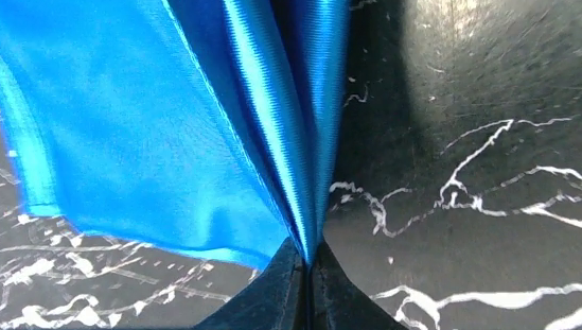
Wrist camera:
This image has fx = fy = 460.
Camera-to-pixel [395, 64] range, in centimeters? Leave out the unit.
15.8
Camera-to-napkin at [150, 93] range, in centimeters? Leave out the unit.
19.6
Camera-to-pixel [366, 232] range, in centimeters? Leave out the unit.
18.9
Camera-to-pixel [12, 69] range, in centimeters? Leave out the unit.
22.3
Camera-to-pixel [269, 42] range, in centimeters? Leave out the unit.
12.9
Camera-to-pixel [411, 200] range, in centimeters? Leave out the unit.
17.4
